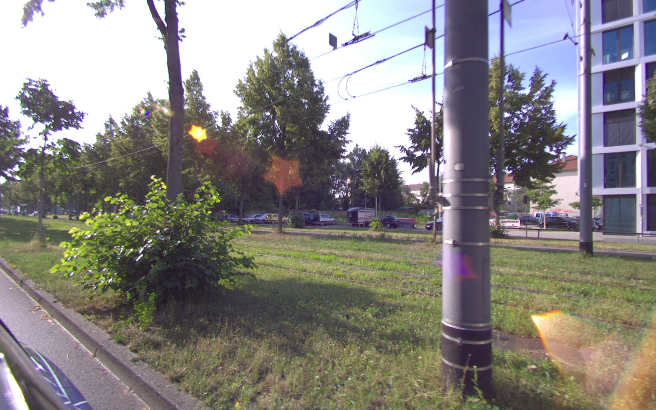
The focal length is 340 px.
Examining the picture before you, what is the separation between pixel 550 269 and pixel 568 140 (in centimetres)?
1698

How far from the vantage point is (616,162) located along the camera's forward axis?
92.8ft

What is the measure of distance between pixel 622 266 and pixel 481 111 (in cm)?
980

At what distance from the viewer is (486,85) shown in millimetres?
2368

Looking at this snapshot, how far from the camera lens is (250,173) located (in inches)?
1515

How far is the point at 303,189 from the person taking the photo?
36.7 m

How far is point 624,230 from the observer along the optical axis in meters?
27.8

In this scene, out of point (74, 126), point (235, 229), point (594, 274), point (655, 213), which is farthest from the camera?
point (655, 213)

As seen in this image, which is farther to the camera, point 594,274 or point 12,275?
point 594,274

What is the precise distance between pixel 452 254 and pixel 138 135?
99.6ft

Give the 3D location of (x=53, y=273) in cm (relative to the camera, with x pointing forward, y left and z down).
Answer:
(730, 576, 145)

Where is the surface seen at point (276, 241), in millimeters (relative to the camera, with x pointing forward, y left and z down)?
(17890, 2411, 1896)

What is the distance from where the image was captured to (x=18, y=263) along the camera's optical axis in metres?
8.41

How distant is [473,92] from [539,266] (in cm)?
873

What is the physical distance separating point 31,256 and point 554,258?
15.7 metres

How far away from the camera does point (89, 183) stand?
4625 cm

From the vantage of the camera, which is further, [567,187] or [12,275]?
[567,187]

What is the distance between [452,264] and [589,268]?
3322 mm

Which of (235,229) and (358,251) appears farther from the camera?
(358,251)

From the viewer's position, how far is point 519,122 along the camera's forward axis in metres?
22.4

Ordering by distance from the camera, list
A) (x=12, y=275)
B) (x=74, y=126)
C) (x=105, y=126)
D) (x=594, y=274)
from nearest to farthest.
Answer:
(x=12, y=275), (x=594, y=274), (x=74, y=126), (x=105, y=126)

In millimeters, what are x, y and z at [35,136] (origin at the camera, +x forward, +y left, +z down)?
(12288, 10374, -2344)

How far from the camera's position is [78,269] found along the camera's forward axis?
728 centimetres
